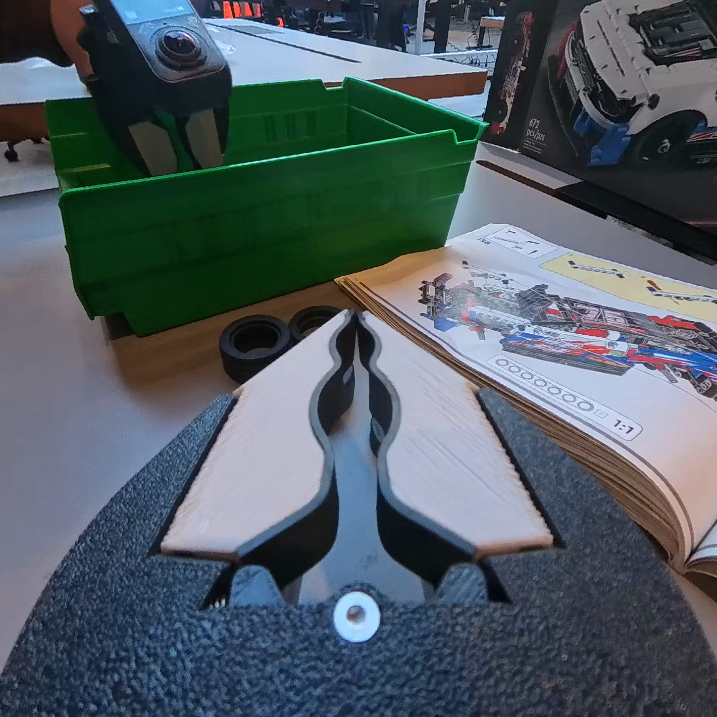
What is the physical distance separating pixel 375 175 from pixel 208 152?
0.151 m

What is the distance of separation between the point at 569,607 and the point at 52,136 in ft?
1.473

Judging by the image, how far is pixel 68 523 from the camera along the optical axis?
0.183m

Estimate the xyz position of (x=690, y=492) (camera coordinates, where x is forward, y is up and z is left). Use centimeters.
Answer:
(16.8, -5.5, -13.7)

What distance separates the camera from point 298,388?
0.098 meters

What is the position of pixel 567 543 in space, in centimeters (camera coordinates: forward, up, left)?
(6.5, -2.9, -3.3)

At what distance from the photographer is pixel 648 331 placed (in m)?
0.245

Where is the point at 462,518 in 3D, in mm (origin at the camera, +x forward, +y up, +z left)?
(68, -27, -17)

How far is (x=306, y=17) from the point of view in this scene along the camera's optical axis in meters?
3.264

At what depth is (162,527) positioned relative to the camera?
0.218 feet

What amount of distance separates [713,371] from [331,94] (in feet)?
1.357

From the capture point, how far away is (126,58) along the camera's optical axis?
25.6cm

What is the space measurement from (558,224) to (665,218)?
126mm

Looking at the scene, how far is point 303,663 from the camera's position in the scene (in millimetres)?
48

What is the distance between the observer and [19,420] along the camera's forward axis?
0.223 meters

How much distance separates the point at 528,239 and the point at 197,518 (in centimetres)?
37.8

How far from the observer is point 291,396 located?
0.095m
